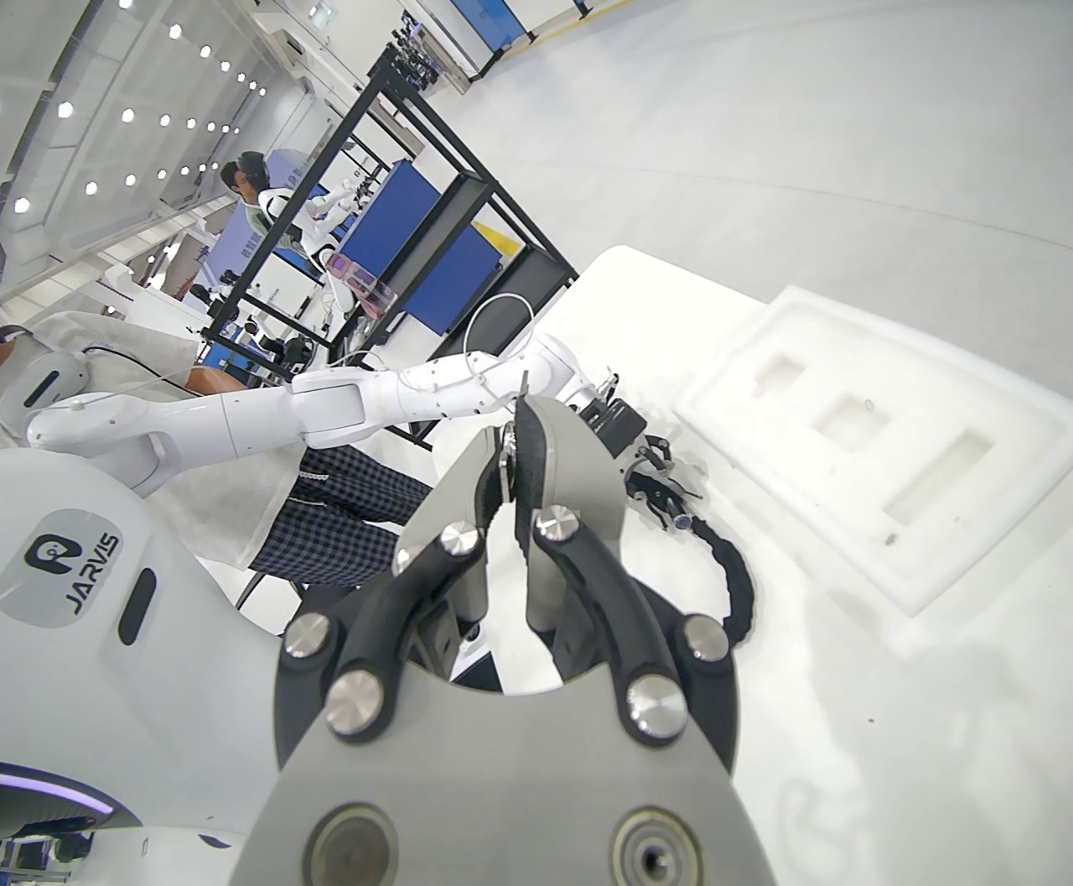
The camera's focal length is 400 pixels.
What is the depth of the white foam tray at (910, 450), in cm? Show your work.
Real size: about 20.7 cm
Edges: (801, 519), (950, 344)
Size in the image = sqrt((950 - 801)^2 + (519 - 344)^2) = 230 px
Depth = focal length * real size / size in the image = 400 * 20.7 / 230 = 36.0 cm
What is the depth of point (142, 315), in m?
4.361
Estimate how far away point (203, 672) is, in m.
0.344
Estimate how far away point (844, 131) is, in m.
1.250
